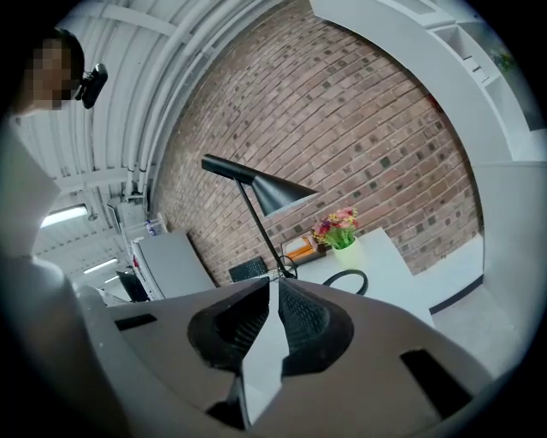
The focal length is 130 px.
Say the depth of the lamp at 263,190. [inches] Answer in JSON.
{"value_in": 11.9}
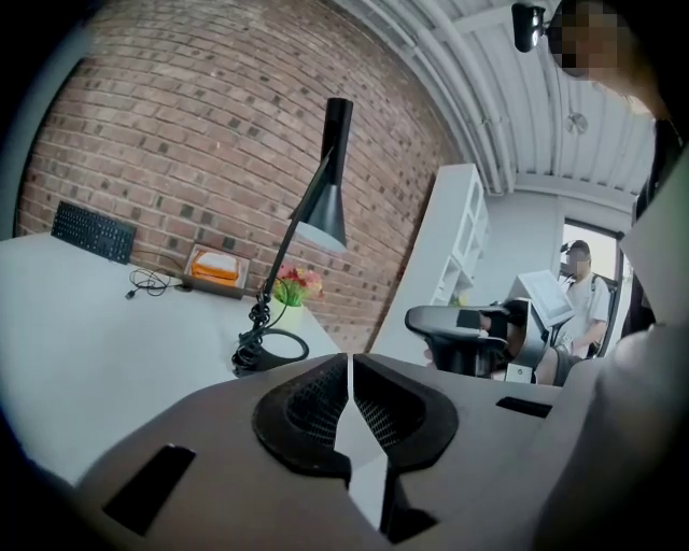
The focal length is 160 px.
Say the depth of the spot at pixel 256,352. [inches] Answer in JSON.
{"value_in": 9.7}
